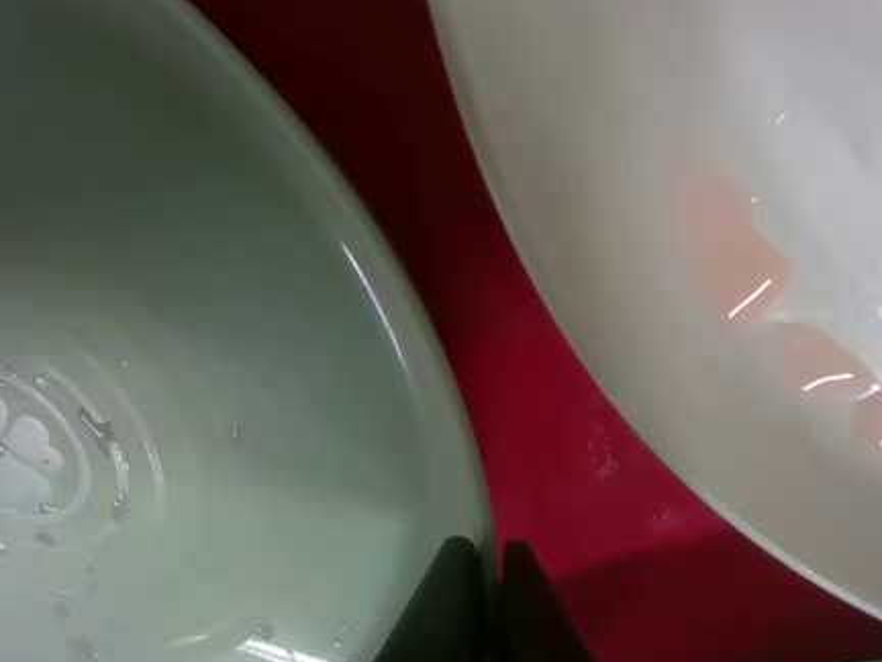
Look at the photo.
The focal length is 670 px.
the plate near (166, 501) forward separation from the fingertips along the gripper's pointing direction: 1.0 inches
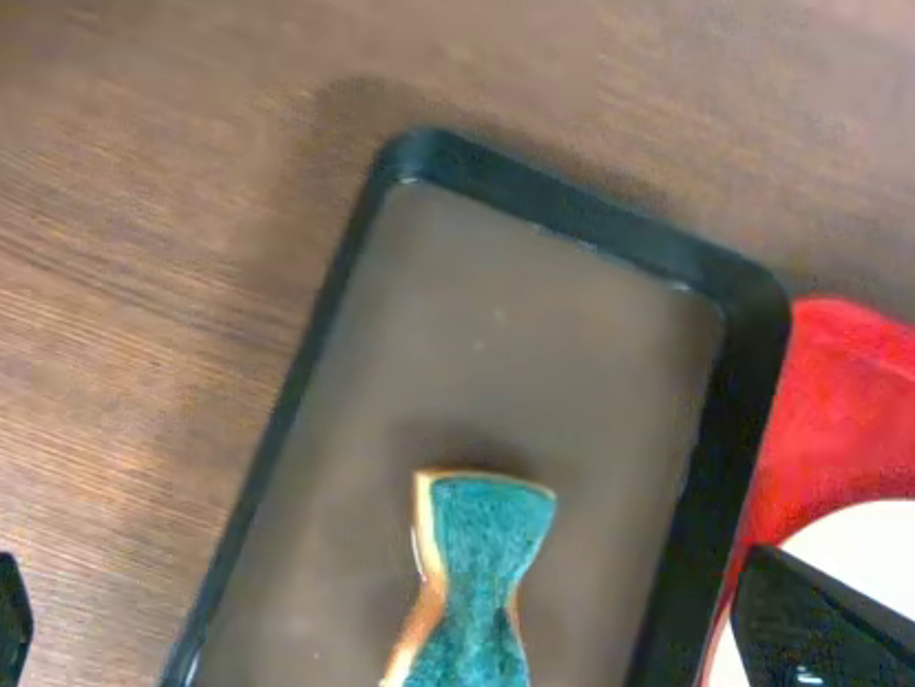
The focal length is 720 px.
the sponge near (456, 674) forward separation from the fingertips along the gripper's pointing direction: 4.5 inches
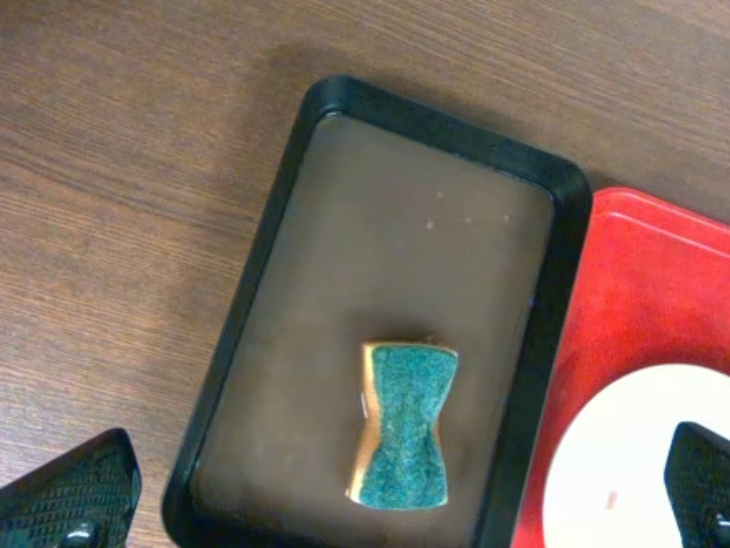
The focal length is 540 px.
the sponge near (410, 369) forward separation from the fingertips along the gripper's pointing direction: 7.1 inches
